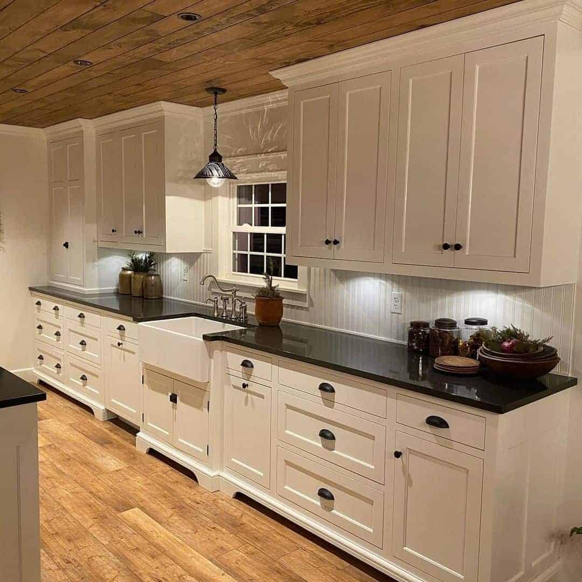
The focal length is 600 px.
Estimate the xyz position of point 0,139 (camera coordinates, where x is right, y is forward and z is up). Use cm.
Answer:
(-265, 549, 138)

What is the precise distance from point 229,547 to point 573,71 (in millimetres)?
2608

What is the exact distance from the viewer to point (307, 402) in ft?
9.64

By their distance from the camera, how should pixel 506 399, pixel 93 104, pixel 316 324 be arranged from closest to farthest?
pixel 506 399
pixel 316 324
pixel 93 104

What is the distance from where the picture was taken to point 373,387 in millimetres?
2619

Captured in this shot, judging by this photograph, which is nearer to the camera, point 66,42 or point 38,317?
point 66,42

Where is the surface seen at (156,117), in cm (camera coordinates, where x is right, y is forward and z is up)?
(-99, 443, 128)

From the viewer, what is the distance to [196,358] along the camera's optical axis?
3465mm

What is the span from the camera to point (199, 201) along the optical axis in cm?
459

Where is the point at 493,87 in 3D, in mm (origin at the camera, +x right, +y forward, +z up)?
(819, 2436, 823)

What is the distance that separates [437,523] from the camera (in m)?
2.41

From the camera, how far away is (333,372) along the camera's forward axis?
2.79 metres

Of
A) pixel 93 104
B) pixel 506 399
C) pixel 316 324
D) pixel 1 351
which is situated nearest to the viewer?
pixel 506 399

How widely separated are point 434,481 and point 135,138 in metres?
3.47

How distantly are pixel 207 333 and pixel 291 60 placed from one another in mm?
1718

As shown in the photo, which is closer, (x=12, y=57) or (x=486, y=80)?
(x=486, y=80)

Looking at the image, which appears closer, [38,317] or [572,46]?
[572,46]

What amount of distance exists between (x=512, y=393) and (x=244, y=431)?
5.11ft

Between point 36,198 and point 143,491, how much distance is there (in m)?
3.42

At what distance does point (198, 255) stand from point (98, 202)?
3.87ft

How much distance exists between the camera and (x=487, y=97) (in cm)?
245

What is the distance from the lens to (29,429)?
2201 mm

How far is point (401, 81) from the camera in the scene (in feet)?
9.08
